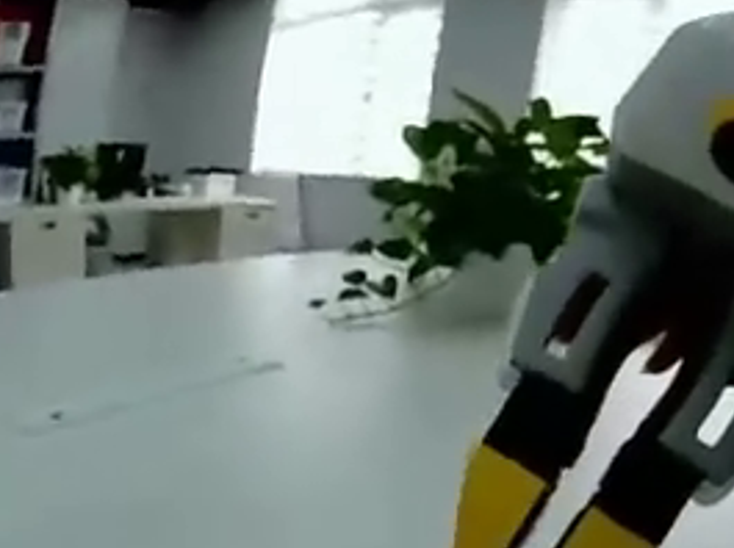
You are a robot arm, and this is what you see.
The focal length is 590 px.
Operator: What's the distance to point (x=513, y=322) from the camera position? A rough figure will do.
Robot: 0.9 m.
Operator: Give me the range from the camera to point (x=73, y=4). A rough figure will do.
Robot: 4.5 m.
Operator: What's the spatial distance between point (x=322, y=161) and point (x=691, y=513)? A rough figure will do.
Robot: 3.7 m.
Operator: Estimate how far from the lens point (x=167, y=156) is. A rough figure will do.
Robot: 5.5 m.
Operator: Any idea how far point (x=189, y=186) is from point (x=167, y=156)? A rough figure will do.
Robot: 2.0 m.
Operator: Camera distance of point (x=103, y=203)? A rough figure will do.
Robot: 3.1 m.
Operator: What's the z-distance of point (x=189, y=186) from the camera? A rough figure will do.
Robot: 3.8 m.
